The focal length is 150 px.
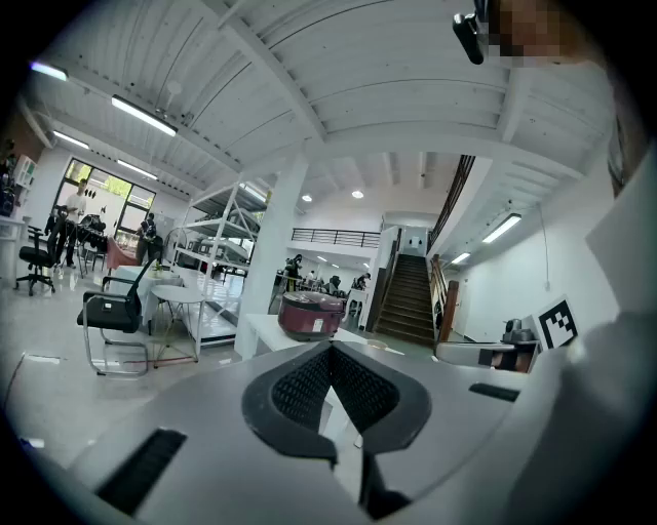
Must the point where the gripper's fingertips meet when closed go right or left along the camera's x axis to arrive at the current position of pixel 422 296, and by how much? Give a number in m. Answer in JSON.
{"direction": "right", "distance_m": 2.574}

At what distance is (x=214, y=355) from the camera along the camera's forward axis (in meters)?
1.368

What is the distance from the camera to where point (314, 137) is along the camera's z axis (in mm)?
1589

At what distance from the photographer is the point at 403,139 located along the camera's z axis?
127.3cm

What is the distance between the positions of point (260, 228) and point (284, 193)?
542 mm

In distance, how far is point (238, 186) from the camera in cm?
144.1

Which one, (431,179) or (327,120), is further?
(431,179)

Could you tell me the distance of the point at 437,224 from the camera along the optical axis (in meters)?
4.684

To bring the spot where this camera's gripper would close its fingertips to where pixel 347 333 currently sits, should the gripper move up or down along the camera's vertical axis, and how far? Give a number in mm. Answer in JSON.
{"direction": "down", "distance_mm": 434}

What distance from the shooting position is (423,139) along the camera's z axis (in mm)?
1177

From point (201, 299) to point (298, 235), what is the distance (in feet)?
26.524

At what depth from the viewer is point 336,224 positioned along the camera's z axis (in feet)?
26.607

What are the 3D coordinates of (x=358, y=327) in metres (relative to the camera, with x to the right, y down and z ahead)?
(0.655, 1.319, 3.092)

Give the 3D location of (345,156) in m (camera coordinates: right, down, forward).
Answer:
(0.230, -1.399, 1.749)

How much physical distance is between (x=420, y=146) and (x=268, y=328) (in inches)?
83.09

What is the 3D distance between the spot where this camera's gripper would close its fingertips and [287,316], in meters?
0.634

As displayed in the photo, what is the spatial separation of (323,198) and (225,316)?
824.7 cm

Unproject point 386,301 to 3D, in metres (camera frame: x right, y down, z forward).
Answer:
(1.517, 0.957, 3.797)

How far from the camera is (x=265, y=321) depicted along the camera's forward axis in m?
0.883

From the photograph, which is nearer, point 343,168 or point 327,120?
point 327,120

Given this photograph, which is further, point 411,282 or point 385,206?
point 385,206

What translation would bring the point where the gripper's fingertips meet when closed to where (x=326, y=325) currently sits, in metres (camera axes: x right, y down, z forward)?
(-0.011, 0.247, 0.627)

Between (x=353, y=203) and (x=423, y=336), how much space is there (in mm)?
7100

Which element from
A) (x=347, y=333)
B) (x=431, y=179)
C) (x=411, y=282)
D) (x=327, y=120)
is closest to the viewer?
(x=347, y=333)

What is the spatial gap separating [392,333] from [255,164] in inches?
162.85

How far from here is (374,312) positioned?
293.2cm

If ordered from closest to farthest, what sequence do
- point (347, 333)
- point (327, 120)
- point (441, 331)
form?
point (347, 333)
point (327, 120)
point (441, 331)
